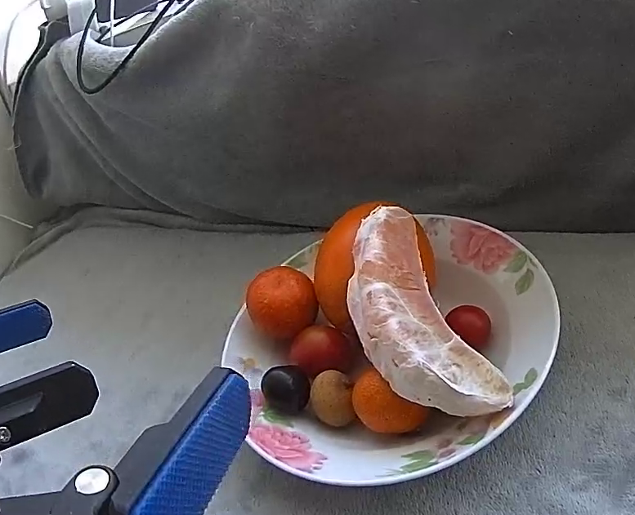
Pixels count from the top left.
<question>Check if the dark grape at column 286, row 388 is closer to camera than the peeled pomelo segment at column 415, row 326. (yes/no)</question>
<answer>no</answer>
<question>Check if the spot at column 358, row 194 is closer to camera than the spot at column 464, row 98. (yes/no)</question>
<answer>no</answer>
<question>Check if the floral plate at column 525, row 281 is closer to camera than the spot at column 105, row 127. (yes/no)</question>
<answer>yes</answer>
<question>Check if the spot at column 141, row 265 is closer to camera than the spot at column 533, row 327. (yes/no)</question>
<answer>no</answer>
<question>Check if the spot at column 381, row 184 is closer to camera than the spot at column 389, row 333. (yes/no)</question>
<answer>no</answer>
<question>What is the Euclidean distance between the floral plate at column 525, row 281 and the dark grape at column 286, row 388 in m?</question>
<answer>0.136</answer>
